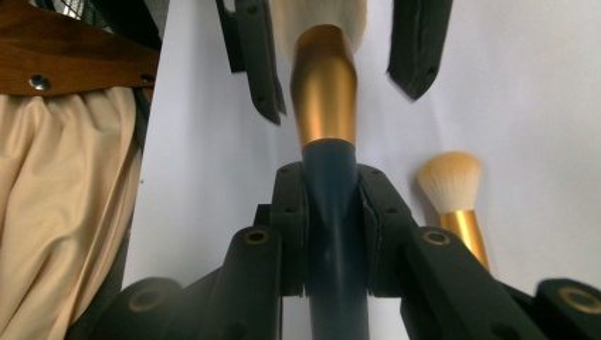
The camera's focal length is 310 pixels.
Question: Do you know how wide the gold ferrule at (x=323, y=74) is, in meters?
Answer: I'd say 0.019 m.

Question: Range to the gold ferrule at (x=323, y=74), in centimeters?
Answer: Approximately 8.8 cm.

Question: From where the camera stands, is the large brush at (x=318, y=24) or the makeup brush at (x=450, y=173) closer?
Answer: The closer one is the large brush.

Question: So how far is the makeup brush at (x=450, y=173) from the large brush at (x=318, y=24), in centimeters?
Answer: Somewhere around 9.6 cm.

